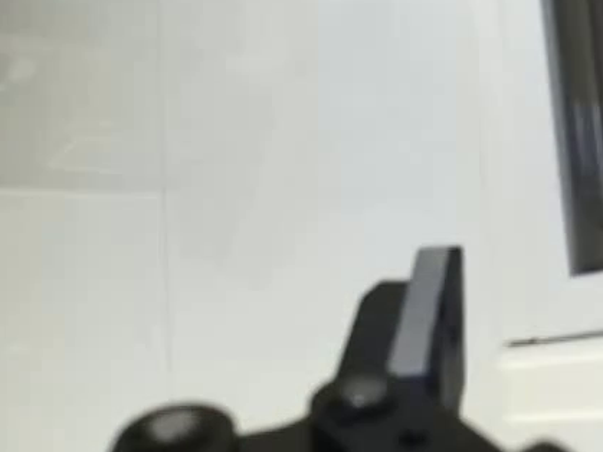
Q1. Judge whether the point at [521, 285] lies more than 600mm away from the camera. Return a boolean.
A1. false

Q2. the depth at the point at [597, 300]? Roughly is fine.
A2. 265mm

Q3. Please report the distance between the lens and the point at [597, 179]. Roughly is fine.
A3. 268mm

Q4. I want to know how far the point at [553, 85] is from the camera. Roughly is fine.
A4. 283mm

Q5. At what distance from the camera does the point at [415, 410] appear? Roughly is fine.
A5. 115mm

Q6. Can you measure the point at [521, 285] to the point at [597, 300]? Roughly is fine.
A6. 31mm

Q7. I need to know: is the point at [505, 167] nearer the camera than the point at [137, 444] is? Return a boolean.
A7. false

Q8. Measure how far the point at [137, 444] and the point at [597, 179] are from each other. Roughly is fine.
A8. 183mm

